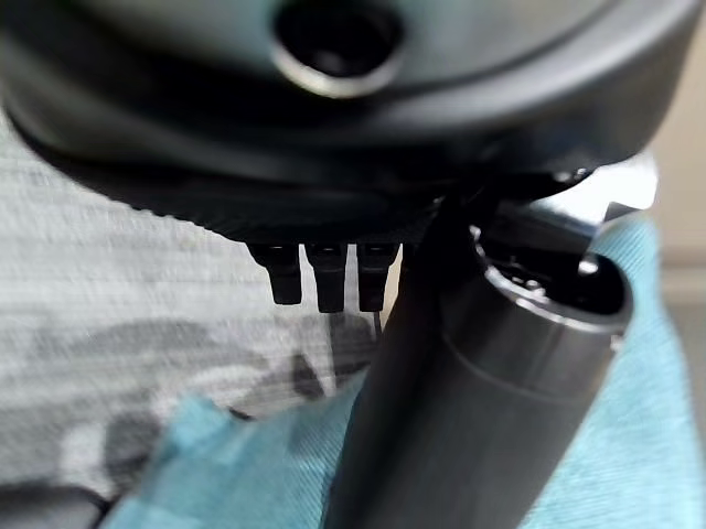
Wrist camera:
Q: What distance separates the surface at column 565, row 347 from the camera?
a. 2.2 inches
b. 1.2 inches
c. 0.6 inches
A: a.
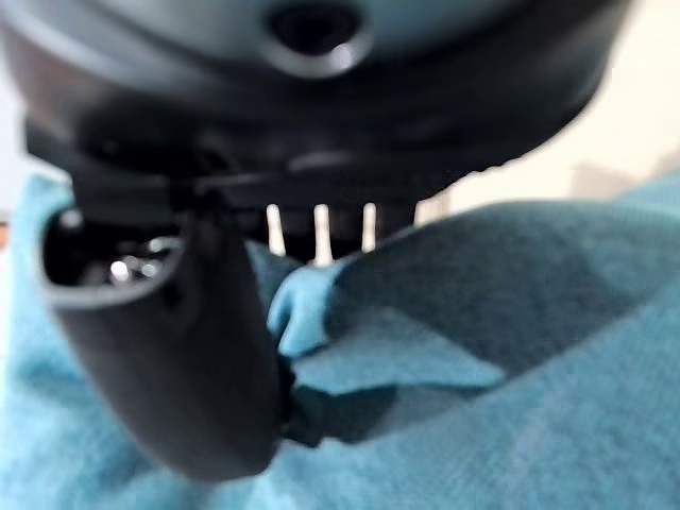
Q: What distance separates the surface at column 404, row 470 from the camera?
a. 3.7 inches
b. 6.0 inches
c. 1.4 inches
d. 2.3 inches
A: a.
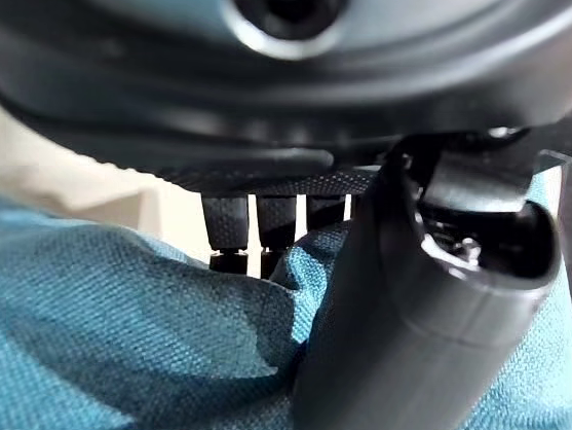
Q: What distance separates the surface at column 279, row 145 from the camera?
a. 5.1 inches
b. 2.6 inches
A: b.
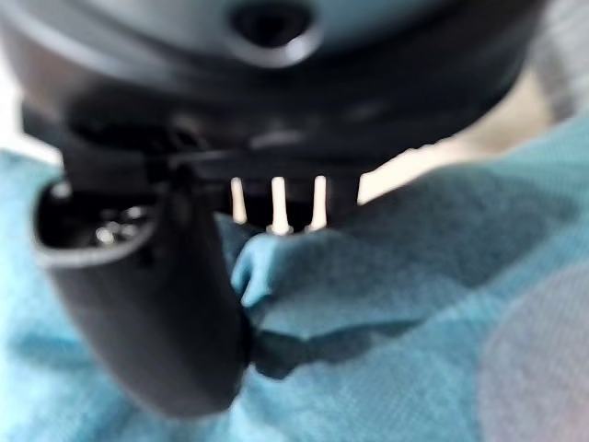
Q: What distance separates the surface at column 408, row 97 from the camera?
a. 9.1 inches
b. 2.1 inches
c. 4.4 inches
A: b.
